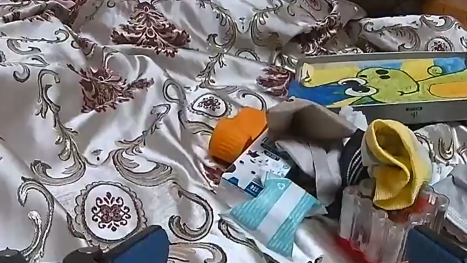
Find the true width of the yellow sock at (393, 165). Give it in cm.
Around 5.4 cm

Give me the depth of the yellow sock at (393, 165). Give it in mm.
Around 286 mm

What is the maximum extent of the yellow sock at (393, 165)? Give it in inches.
Around 3.0 in

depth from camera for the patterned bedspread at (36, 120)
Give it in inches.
Around 12.9 in

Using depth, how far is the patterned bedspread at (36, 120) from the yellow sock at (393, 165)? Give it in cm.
Around 35.4 cm

